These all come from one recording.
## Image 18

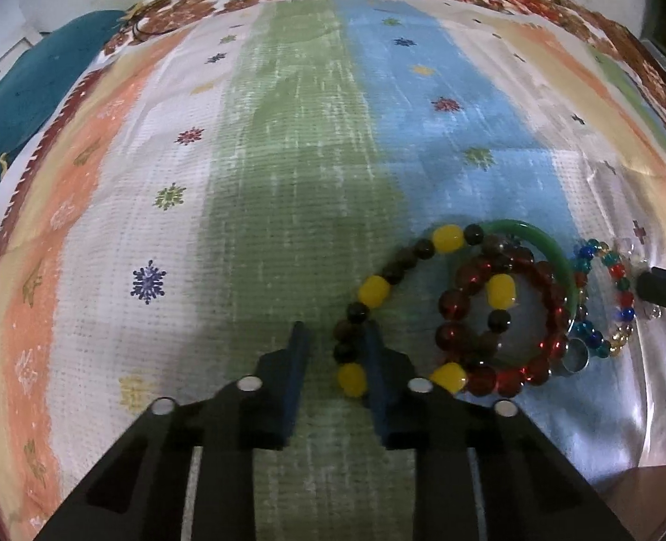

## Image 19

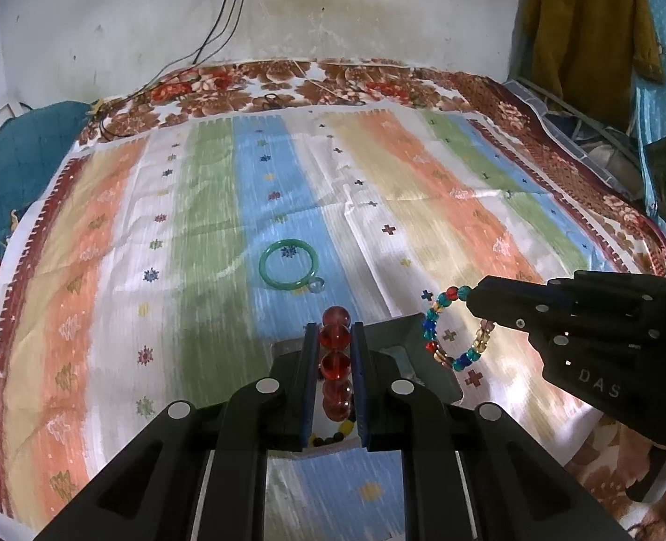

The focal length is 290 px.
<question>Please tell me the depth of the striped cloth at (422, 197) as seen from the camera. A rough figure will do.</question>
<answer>0.46m</answer>
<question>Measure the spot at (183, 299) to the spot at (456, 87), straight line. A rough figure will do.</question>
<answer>1.11m</answer>
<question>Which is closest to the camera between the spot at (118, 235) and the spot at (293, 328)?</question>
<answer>the spot at (293, 328)</answer>
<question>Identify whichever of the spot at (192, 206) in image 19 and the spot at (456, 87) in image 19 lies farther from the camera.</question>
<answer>the spot at (456, 87) in image 19</answer>
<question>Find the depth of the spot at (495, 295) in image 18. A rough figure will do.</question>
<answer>0.10m</answer>
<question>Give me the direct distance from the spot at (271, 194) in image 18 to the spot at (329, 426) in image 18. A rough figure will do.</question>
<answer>0.12m</answer>
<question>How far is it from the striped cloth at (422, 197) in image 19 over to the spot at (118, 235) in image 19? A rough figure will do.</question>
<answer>0.50m</answer>
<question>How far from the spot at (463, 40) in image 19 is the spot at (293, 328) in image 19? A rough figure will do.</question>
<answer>1.26m</answer>
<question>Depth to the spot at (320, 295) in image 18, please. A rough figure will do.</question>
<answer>0.12m</answer>
